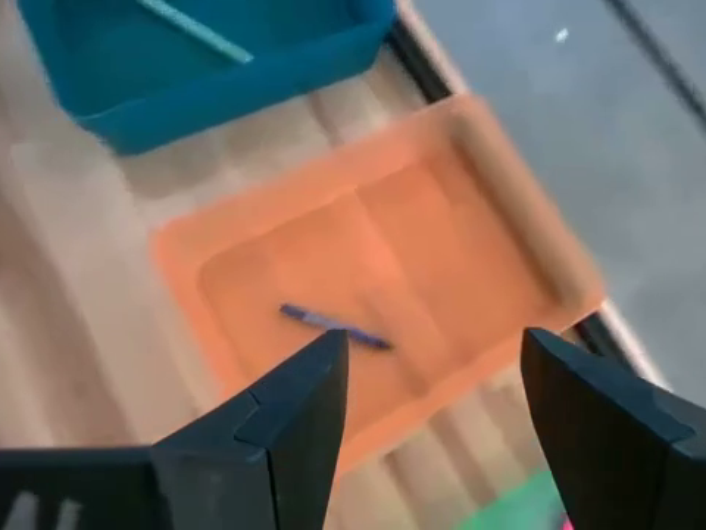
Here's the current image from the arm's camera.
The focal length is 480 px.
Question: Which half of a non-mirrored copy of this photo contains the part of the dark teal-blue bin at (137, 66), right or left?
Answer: Left

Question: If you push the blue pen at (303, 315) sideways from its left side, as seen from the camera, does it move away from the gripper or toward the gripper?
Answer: Toward the gripper

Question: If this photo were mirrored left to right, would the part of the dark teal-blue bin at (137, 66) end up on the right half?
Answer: Yes

